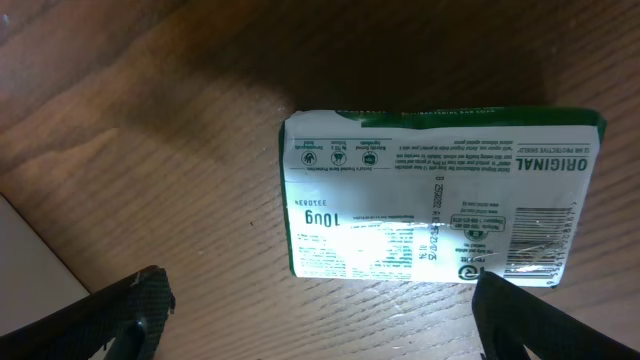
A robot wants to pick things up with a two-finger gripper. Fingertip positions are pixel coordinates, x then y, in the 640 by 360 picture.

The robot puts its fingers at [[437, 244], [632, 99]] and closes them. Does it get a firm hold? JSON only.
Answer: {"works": false, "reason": "finger_hits_object"}

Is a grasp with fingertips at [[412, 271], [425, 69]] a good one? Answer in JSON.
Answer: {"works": true}

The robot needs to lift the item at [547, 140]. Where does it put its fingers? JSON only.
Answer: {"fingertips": [[491, 269], [562, 66]]}

